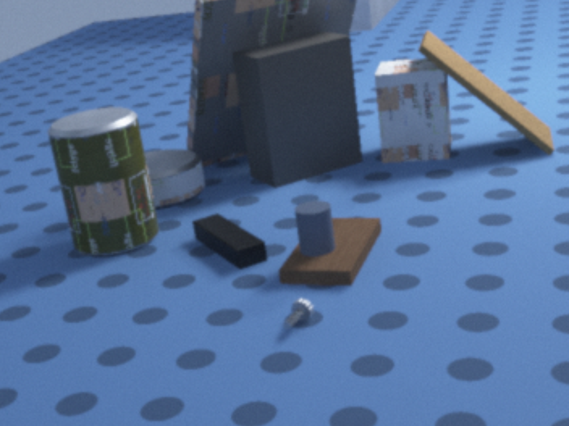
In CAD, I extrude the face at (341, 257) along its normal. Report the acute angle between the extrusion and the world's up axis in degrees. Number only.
1
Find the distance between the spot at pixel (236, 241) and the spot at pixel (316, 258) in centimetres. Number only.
7.1
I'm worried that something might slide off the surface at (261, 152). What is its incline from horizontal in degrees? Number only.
90
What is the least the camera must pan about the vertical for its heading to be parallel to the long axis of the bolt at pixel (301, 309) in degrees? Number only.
30
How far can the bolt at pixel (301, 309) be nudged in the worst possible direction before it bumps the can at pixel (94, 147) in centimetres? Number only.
19.6
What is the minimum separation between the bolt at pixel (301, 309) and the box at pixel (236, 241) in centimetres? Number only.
9.6
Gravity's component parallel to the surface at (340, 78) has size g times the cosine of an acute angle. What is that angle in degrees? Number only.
0
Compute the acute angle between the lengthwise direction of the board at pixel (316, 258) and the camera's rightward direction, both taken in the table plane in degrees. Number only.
72
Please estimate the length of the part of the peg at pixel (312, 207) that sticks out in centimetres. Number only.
3.3
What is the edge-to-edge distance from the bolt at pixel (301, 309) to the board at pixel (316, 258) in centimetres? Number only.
4.8
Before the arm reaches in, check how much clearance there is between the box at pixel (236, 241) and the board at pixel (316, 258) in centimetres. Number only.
2.3
